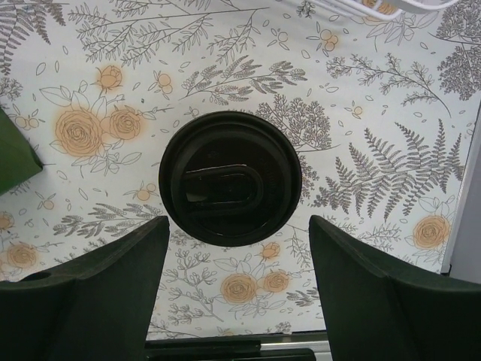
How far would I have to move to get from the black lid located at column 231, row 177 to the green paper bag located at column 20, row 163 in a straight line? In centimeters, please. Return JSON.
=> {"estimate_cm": 18.5}
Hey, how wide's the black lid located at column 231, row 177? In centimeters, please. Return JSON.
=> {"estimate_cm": 8.5}
